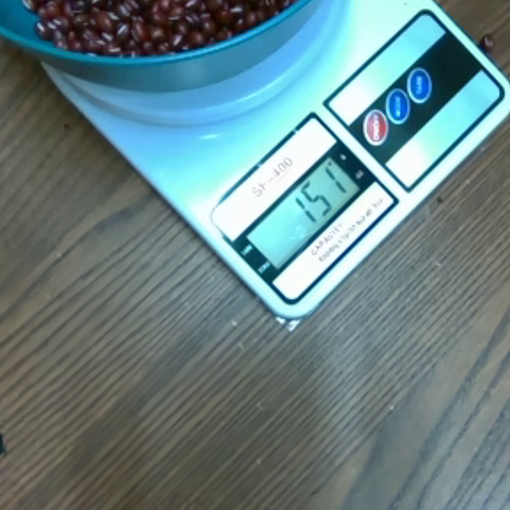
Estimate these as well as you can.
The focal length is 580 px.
Q1. Length of the display seen at (310, 204)?
[A] 9.0 centimeters
[B] 5.1 centimeters
[C] 15.9 centimeters
[D] 28.1 centimeters
A1. B

Q2. Not the length, the width: how wide is the display seen at (310, 204)?
[A] 2.0 centimeters
[B] 3.2 centimeters
A2. A

Q3. At what distance from the camera does the scale seen at (294, 154) appear?
[A] 100.6 centimeters
[B] 50.6 centimeters
[C] 25.5 centimeters
A3. C

Q4. Could you work out the distance between the scale seen at (294, 154) and the display seen at (310, 204)?
[A] 4.5 centimeters
[B] 2.3 centimeters
A4. B

